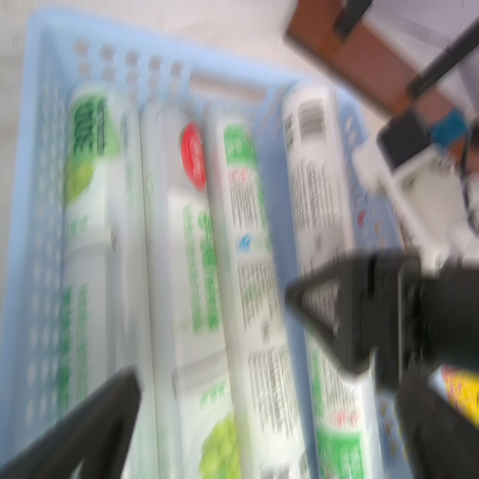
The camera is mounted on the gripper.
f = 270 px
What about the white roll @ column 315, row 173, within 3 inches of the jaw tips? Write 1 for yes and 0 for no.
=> 0
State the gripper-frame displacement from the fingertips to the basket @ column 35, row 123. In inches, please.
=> 4.9 inches to the left, then 2.9 inches up, then 3.5 inches forward
